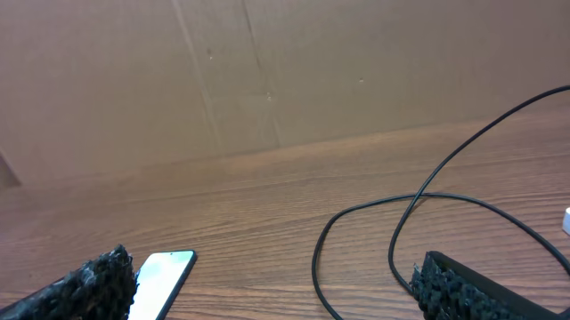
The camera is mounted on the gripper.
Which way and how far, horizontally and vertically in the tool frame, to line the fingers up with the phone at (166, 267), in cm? left: 15.1 cm, down: 21.3 cm
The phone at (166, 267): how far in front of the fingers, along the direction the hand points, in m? 0.209 m
